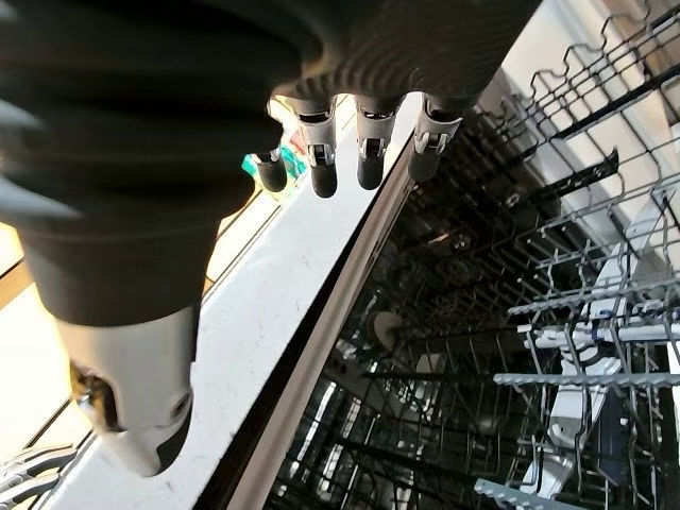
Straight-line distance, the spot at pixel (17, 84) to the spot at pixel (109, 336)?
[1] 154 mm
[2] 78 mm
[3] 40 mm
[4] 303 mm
3

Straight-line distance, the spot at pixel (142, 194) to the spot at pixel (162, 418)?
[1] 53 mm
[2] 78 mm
1

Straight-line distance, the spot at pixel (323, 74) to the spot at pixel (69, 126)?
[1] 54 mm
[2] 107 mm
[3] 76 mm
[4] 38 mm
1

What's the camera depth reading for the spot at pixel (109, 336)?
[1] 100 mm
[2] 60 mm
2

